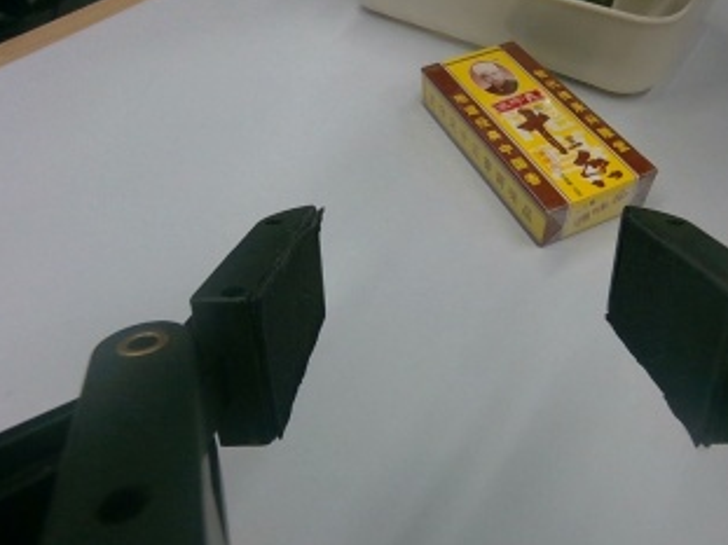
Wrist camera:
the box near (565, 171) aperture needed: 0.064 metres
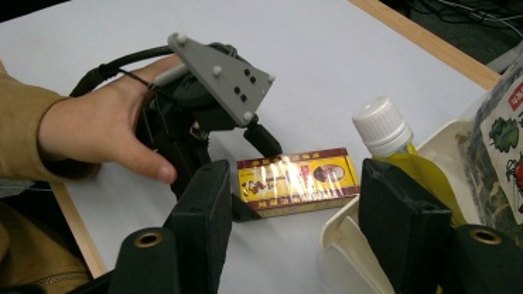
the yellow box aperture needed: 0.062 metres
